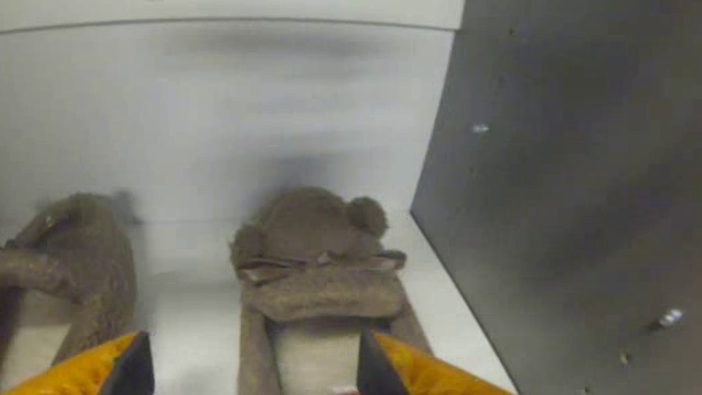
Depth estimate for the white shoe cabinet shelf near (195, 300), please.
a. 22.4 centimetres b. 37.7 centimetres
a

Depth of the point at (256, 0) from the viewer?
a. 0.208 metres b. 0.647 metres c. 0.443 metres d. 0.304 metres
a

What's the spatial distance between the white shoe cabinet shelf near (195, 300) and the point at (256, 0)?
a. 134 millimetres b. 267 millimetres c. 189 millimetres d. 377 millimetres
c

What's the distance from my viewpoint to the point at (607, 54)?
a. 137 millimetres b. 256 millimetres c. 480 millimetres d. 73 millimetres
a

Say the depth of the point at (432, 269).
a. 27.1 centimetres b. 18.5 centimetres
a

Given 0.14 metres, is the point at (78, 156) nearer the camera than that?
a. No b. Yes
a

